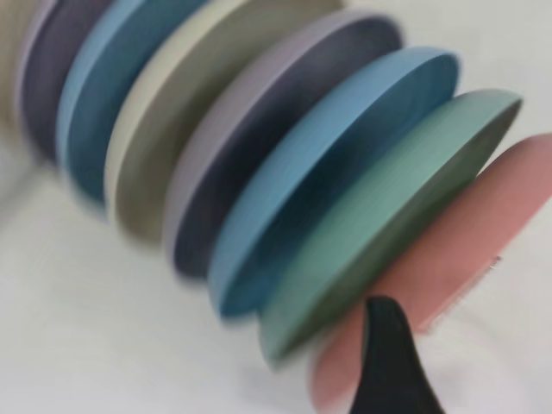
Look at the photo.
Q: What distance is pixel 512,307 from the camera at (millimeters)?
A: 382 millimeters.
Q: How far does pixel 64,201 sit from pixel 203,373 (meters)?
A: 0.187 meters.
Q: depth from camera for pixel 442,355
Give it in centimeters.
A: 38.3 centimeters.
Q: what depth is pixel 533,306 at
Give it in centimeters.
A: 38.0 centimeters.
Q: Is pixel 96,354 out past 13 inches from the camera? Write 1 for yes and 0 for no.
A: 1
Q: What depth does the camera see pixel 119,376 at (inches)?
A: 16.3 inches.
